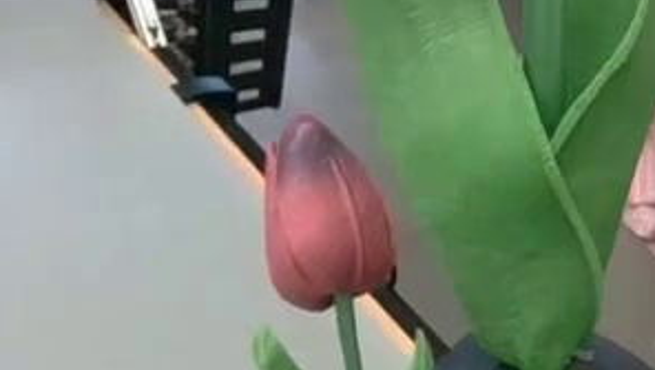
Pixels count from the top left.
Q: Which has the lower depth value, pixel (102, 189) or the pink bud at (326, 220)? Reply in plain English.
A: That's the pink bud at (326, 220).
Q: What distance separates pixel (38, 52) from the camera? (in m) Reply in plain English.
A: Pixel (38, 52) sits about 0.713 m away.
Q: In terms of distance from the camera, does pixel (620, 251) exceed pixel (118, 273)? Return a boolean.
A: true
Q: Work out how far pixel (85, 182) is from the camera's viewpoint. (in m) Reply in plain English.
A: I'd estimate 0.586 m.
